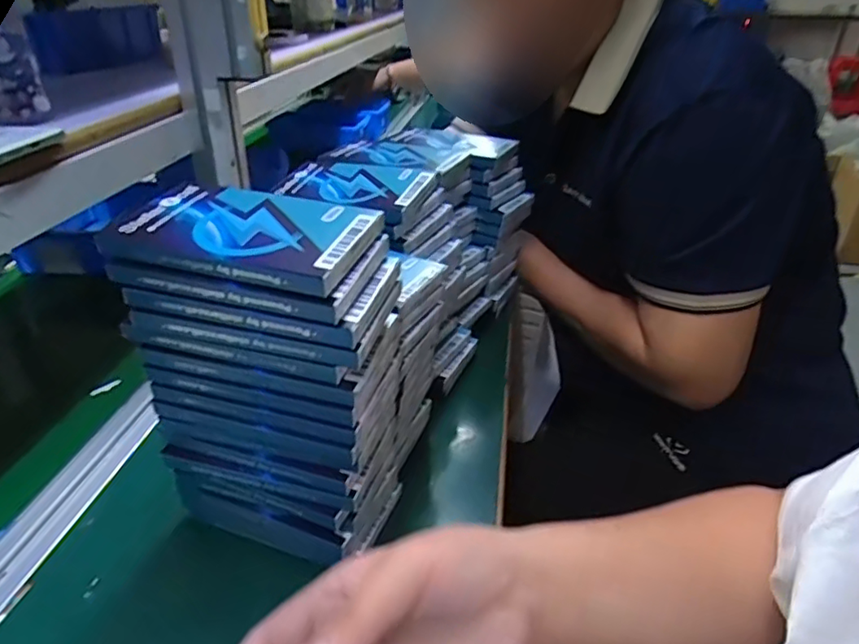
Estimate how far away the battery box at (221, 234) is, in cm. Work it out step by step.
Edges: (112, 222), (357, 262)
True size ≈ 13.6 cm
Size in pixels = √((357 - 112)² + (262 - 222)²) = 248 px
Focal length ≈ 580 px
Distance = focal length × true size / size in pixels = 580 × 13.6 / 248 = 31.8 cm
